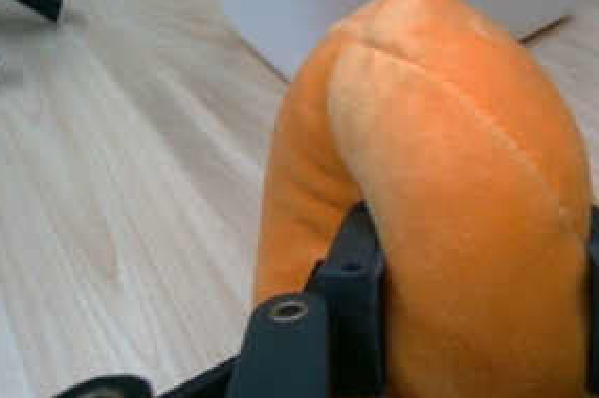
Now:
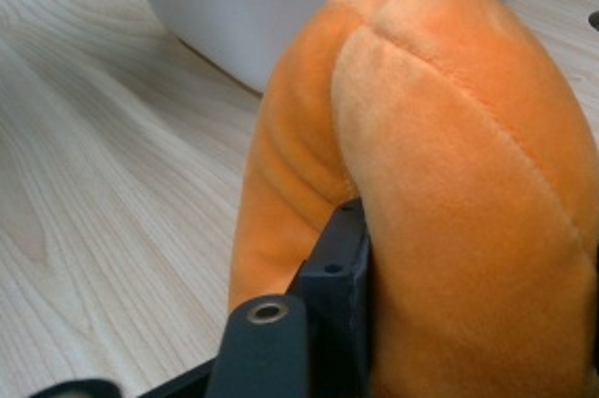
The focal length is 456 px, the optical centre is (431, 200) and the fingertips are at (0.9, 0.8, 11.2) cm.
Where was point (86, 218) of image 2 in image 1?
[154, 236]
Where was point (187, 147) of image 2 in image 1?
[251, 165]
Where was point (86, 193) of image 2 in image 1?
[155, 209]
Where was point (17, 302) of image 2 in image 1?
[89, 321]
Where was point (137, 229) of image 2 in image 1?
[202, 251]
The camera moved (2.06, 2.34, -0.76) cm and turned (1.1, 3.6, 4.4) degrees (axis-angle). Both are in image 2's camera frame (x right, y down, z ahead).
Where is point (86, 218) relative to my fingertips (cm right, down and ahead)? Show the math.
Match in image 1: (154, 236)
Lens distortion: small
Corrected for the turn = (154, 236) rotated by (-1.1, -3.6, -4.4) degrees = (117, 270)
Parallax in y = 270 - 218 = 52 px
Pixels from centre = 270 - 200 = 70 px
Depth = (focal length * move down - pixels from centre * move ahead) / parallax = (456 * 2.34 - 70 * (-0.76)) / 52 = (1067.04 - (-53.2)) / 52 = 1120.24 / 52 = 21.5 cm
Right of the camera = (x - centre x) * depth / focal length = (86 - 431) * 21.5 / 456 = -16.3 cm
Down from the camera = (y - centre y) * depth / focal length = (218 - 200) * 21.5 / 456 = 0.8 cm
Offset = (right, down, depth) - fingertips = (-16.3, 0.8, 21.5) - (0.9, 0.8, 11.2) = (-17.2, 0.0, 10.3) cm
Between the fingers? no
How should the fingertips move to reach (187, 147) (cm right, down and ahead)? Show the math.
Match in image 1: (251, 165)
Lens distortion: small
Corrected for the turn = (251, 165) rotated by (-1.1, -3.6, -4.4) degrees = (215, 188)
Parallax in y = 188 - 147 = 41 px
Pixels from centre = 188 - 200 = -12 px
Depth = (focal length * move down - pixels from centre * move ahead) / parallax = (456 * 2.34 - (-12) * (-0.76)) / 41 = (1067.04 - 9.12) / 41 = 1057.92 / 41 = 25.8 cm
Right of the camera = (x - centre x) * depth / focal length = (187 - 431) * 25.8 / 456 = -13.8 cm
Down from the camera = (y - centre y) * depth / focal length = (147 - 200) * 25.8 / 456 = -3.0 cm
Offset = (right, down, depth) - fingertips = (-13.8, -3.0, 25.8) - (0.9, 0.8, 11.2) = (-14.7, -3.8, 14.6) cm
Between the fingers? no
